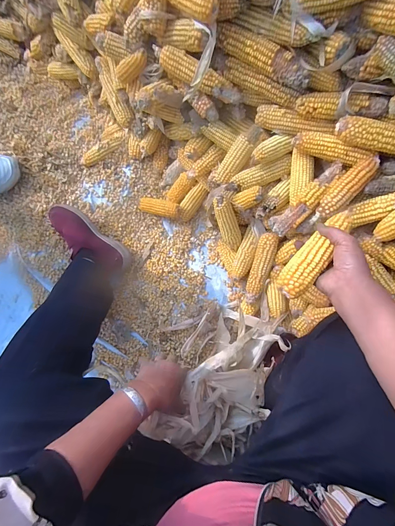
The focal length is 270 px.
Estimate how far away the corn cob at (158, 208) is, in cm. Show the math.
Endpoints: (138, 202), (178, 211)
True size: about 11.8 cm
Size in pixels = sqrt((178 - 138)^2 + (211 - 202)^2) = 41 px
Distance from the camera = focal length * true size / size in pixels = 270 * 11.8 / 41 = 77.7 cm
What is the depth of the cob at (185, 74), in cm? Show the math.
Endpoints: (155, 50), (238, 103)
True size: about 21.3 cm
Size in pixels = sqrt((238 - 155)^2 + (103 - 50)^2) = 98 px
Distance from the camera = focal length * true size / size in pixels = 270 * 21.3 / 98 = 58.7 cm
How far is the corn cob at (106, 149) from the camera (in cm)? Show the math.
Endpoints: (82, 164), (125, 134)
True size: about 15.9 cm
Size in pixels = sqrt((125 - 82)^2 + (164 - 134)^2) = 52 px
Distance from the camera = focal length * true size / size in pixels = 270 * 15.9 / 52 = 82.6 cm
